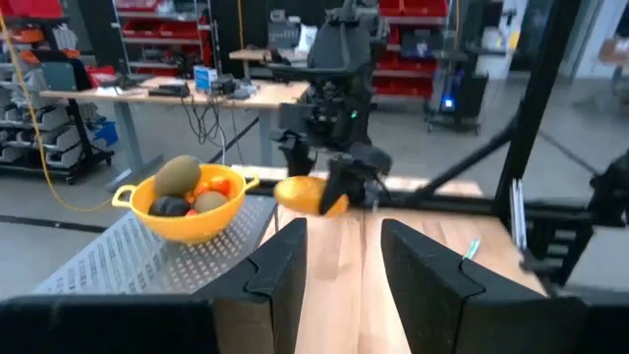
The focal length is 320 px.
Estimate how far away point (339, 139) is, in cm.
40.2
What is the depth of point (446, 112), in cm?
422.0
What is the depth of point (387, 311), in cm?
53.5
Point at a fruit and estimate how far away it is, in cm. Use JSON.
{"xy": [178, 176], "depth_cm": 45.4}
